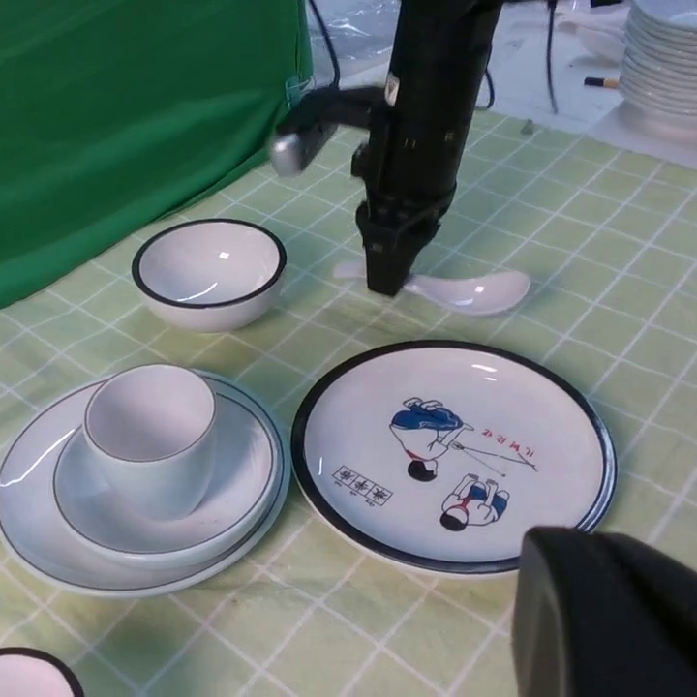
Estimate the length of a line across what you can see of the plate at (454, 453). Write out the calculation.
Physical span ~ 18.9 cm
Opposite edges: (293, 431), (613, 484)
Span in pixels = sqrt((613 - 293)**2 + (484 - 431)**2) = 324 px
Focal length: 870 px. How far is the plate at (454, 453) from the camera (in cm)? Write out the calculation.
Depth = focal length * physical span / span in pixels = 870 * 18.9 / 324 = 50.8 cm
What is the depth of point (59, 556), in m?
0.497
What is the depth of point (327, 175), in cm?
82.4
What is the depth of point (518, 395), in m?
0.575
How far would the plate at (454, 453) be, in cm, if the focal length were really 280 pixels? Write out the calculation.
Depth = focal length * physical span / span in pixels = 280 * 18.9 / 324 = 16.3 cm
